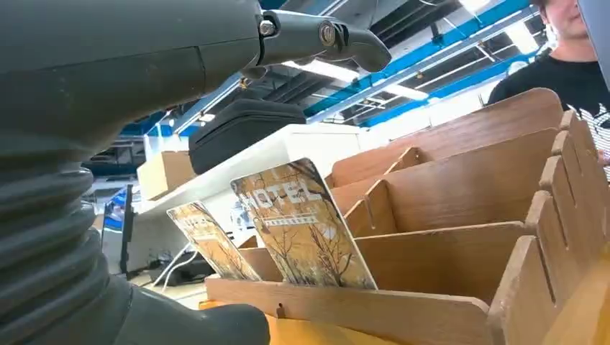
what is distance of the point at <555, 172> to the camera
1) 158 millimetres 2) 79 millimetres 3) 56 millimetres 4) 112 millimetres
4) 112 millimetres
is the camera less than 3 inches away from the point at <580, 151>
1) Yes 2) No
2) No
